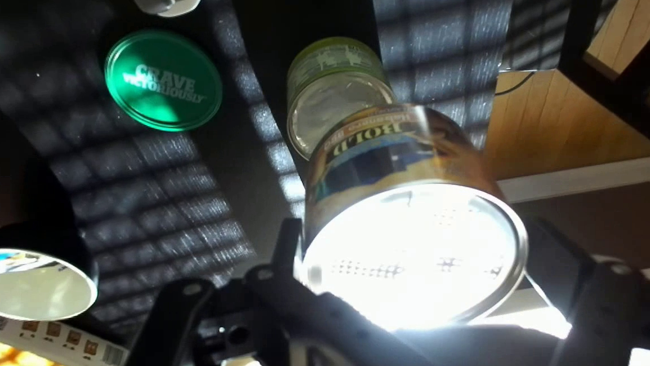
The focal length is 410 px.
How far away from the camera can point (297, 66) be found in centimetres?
32.3

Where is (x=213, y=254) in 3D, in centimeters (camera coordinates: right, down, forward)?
(-13.3, 8.5, 49.7)

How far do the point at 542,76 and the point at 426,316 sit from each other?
1304mm

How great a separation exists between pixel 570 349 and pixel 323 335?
4.7cm

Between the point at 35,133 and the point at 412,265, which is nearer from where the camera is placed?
the point at 412,265

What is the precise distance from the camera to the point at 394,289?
0.17 metres

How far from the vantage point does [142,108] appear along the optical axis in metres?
0.35

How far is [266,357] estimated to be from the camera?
114mm

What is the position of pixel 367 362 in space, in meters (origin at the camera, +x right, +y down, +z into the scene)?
(0.008, 0.033, 0.076)

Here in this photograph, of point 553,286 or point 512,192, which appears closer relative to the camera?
point 553,286

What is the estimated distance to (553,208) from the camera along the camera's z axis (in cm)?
147.1

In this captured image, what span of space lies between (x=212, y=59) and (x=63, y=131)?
0.491ft

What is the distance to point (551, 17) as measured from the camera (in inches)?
25.28

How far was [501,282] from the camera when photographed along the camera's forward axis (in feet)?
0.54

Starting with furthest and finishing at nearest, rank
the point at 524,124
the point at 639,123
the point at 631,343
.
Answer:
the point at 524,124
the point at 639,123
the point at 631,343

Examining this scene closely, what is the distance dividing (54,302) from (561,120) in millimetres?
1474

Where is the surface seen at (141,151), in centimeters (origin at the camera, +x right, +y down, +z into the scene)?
(-16.9, -2.9, 38.5)

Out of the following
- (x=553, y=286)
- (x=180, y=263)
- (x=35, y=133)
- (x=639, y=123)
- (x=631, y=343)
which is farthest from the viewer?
(x=639, y=123)

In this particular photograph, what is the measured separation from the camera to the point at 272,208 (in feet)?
1.50

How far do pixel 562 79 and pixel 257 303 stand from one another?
1.43 m

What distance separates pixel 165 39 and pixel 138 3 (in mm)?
77

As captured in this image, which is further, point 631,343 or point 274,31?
point 274,31

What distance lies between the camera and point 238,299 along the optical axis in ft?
0.37
